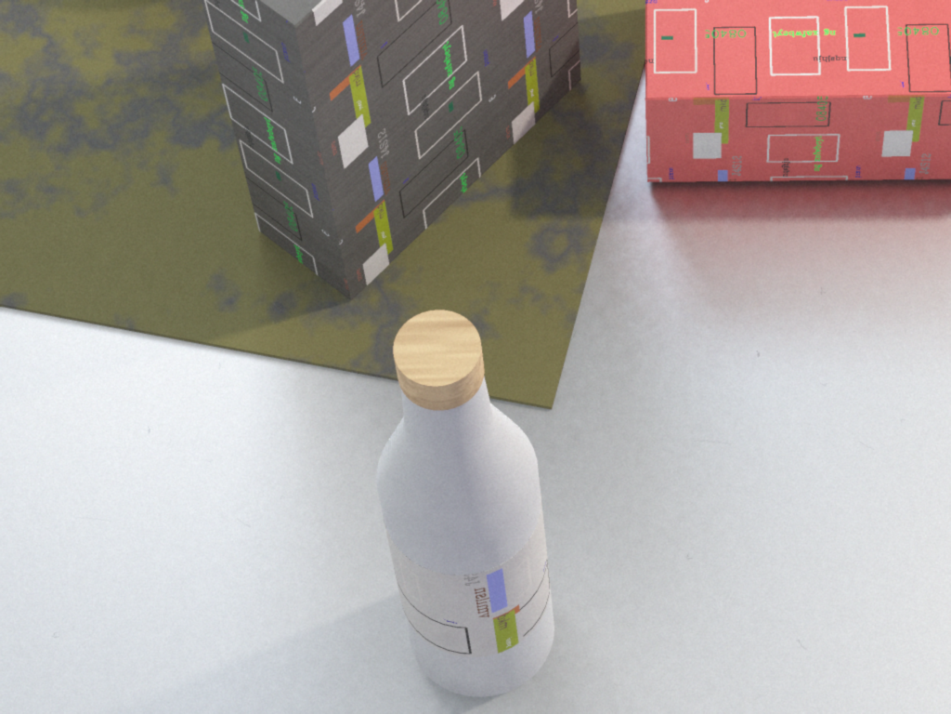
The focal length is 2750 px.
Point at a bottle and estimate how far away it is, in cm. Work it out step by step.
Location: (463, 517)
Edges: (381, 512), (539, 494)
Size in the image = √((539 − 381)² + (512 − 494)²) = 159 px
Real size ≈ 5.8 cm
Distance from the camera = focal length × real size ÷ size in the image = 2750 × 5.8 ÷ 159 = 100.3 cm
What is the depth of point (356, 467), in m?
1.18
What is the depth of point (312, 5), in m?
1.05
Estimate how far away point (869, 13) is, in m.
1.19
